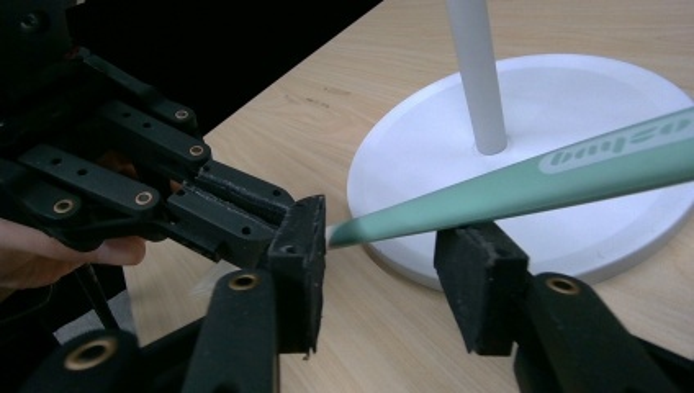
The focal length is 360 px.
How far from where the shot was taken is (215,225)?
13.3 cm

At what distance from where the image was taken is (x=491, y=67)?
19.2 cm

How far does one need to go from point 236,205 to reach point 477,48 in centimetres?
14.2

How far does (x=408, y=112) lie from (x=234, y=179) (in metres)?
0.19

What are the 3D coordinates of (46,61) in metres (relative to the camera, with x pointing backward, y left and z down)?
(-0.147, 0.125, -0.056)

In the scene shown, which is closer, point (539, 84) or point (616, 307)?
point (616, 307)

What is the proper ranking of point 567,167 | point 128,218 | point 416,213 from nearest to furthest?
point 567,167, point 416,213, point 128,218

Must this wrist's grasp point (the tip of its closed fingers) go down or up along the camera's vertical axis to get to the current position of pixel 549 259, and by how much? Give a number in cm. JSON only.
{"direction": "down", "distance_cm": 2.4}

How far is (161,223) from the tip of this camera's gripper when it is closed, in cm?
8.5

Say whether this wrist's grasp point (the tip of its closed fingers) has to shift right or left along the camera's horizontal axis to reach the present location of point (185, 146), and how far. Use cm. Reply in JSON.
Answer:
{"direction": "left", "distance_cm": 7.7}

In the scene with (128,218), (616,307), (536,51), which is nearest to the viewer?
(128,218)

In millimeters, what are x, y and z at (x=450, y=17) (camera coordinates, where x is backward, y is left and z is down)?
(-177, -52, -90)

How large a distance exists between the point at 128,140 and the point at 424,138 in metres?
0.19

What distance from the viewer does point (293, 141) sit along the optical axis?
36.7 centimetres

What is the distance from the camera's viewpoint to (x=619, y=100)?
217 millimetres

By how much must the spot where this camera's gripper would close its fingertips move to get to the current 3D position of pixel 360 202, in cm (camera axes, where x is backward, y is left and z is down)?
(-13.7, -0.1, -0.2)

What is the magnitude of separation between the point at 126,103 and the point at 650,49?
336mm

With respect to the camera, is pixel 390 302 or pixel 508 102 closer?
pixel 390 302

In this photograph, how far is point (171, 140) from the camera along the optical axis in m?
0.15

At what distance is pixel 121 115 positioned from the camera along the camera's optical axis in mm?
151

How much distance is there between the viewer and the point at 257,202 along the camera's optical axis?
142 millimetres

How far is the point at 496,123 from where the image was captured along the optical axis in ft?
0.70

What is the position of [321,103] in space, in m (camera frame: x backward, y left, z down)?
(-0.399, 0.028, -0.103)

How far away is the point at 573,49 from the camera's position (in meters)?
0.29

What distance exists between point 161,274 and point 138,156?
18.6 centimetres

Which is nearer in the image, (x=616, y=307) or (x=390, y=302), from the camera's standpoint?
(x=616, y=307)
